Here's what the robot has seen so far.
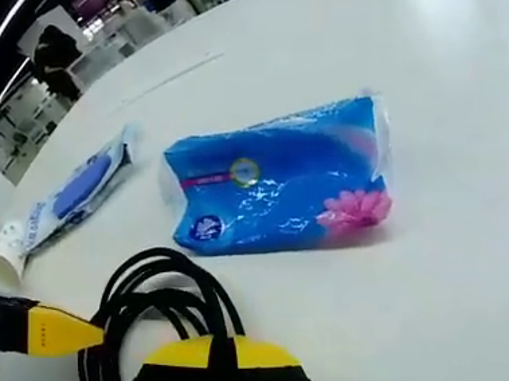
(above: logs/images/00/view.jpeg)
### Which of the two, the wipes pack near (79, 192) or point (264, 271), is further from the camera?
The wipes pack near (79, 192)

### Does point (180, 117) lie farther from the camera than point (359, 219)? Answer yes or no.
Yes

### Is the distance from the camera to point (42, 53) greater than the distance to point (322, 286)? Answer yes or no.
Yes

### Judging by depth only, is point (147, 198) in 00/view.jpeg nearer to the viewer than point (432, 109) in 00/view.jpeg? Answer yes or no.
No

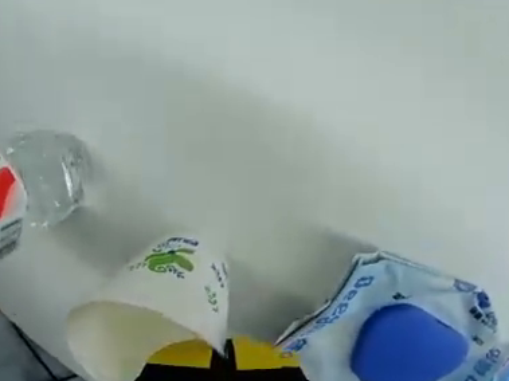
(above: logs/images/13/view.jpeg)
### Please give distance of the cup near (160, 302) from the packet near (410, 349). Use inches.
6.6 in

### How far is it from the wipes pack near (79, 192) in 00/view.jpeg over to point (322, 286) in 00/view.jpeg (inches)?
11.6 in

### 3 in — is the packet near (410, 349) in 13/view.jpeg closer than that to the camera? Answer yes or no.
No

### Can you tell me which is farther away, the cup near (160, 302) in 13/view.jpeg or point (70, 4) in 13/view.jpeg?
Point (70, 4) in 13/view.jpeg

